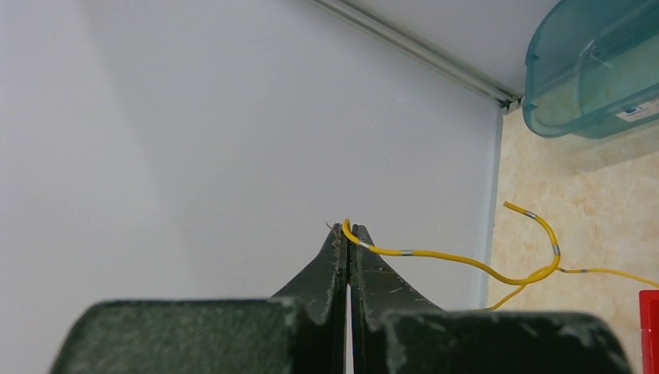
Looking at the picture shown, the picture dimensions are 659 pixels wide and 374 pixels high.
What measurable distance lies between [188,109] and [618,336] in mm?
614

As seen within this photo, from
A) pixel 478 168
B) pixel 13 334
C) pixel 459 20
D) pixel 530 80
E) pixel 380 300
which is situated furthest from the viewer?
pixel 478 168

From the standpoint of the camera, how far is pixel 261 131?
58.3 centimetres

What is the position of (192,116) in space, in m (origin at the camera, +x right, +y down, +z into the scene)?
(-0.195, -0.100, 0.553)

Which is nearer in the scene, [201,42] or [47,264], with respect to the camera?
[47,264]

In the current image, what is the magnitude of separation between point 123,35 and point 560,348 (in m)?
0.64

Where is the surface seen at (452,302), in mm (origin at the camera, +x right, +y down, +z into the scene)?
(208, 195, 631)

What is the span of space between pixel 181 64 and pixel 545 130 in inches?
20.78

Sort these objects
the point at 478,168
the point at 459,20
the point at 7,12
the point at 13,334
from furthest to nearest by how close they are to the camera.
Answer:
the point at 478,168 > the point at 459,20 > the point at 7,12 > the point at 13,334

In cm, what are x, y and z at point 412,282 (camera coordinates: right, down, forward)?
(13.6, 15.6, 61.4)

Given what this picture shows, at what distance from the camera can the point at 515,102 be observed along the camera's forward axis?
74.7cm

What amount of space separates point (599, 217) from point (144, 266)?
1.933ft

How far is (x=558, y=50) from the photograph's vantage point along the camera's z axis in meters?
0.59

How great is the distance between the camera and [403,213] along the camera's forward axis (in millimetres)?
638

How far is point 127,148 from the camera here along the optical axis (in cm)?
51.2

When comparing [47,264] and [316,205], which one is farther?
[316,205]

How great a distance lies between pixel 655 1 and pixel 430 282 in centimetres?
51.9

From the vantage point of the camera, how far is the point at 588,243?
1.575 ft

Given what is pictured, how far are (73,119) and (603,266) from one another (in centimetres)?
69.4

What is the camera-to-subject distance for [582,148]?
0.54m

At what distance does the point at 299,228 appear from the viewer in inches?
22.33

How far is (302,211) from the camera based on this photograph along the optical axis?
0.58 meters

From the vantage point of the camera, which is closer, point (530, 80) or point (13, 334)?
point (13, 334)
